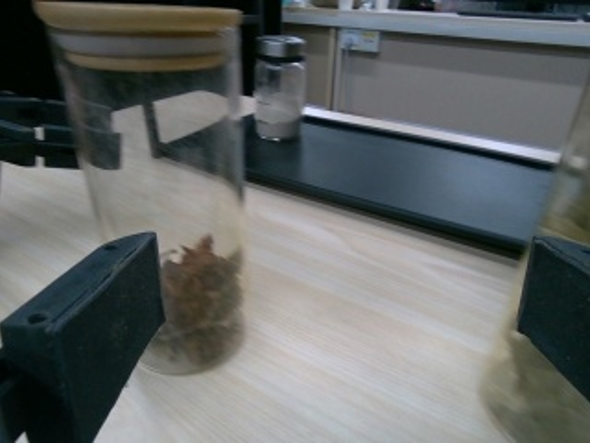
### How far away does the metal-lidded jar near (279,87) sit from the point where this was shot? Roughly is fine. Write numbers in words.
four hundred forty-three millimetres

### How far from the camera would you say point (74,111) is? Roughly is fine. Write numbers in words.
one hundred thirty-eight millimetres

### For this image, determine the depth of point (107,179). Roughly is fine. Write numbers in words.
one hundred forty-three millimetres

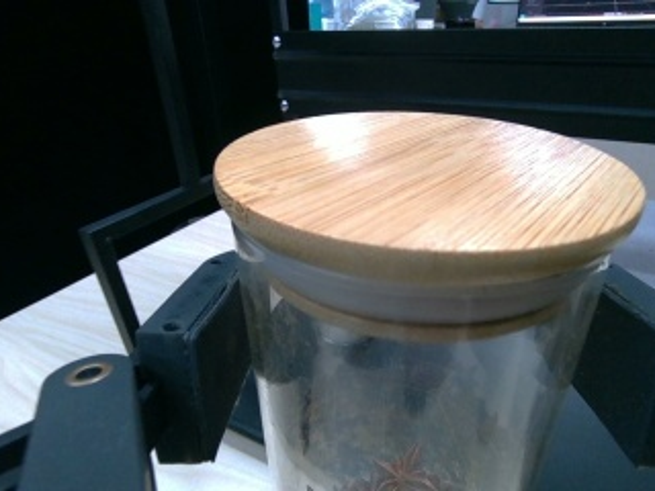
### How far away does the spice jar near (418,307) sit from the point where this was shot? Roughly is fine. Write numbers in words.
fifty-two millimetres

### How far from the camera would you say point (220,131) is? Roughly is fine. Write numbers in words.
one thousand three hundred ninety-three millimetres

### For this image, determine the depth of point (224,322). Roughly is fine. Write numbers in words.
eighty-one millimetres

